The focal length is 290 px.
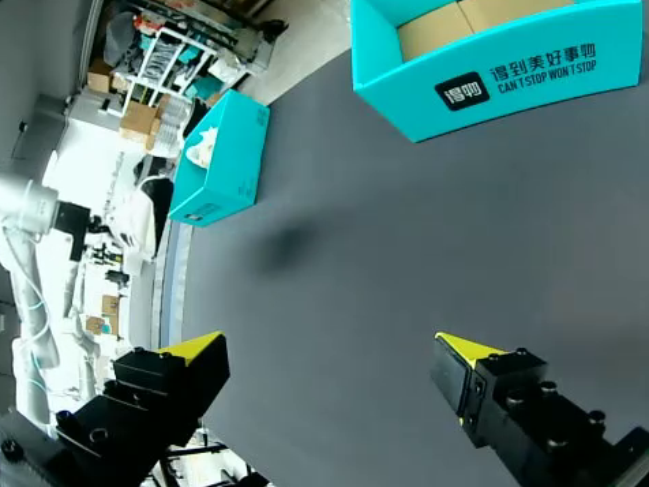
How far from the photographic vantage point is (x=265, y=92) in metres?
2.69

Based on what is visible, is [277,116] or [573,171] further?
[277,116]

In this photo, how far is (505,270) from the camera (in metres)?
0.27

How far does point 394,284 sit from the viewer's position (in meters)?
0.38

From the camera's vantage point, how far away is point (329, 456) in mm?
386

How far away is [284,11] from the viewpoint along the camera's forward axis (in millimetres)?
3084

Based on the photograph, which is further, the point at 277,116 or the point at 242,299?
the point at 277,116

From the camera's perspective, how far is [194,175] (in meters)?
0.93

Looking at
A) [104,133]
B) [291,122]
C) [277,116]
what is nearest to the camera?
[291,122]

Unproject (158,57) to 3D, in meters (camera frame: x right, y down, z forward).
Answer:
(-2.131, -2.325, 2.620)

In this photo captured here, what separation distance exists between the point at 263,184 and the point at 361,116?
12.00 inches

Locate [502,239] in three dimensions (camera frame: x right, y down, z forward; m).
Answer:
(0.203, -0.003, 0.282)

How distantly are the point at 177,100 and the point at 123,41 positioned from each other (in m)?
1.15

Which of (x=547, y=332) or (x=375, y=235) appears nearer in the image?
(x=547, y=332)

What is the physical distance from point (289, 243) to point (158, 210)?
0.855ft

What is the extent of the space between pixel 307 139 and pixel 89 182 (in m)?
4.90

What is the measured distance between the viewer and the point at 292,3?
2.98 metres

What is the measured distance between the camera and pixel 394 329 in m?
0.36

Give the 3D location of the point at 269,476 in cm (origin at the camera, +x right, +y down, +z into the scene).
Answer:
(-12.7, 52.5, 47.7)

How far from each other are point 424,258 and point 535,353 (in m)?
0.19

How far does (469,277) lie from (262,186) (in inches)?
20.77

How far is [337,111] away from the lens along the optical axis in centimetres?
53.4

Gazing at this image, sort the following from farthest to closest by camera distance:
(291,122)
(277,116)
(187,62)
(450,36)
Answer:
(187,62)
(277,116)
(291,122)
(450,36)
